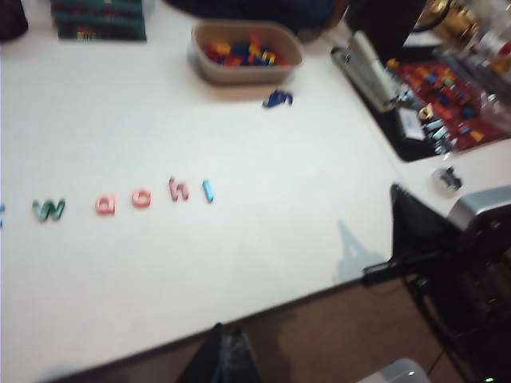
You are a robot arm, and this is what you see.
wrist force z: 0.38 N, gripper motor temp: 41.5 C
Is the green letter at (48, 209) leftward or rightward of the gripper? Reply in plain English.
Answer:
Left!
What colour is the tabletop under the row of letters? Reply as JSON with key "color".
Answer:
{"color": "white"}
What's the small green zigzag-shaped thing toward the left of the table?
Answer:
It's a green plastic letter W.
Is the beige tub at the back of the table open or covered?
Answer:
Open, no lid on
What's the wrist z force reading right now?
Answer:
The wrist z force reads 0.38 N.
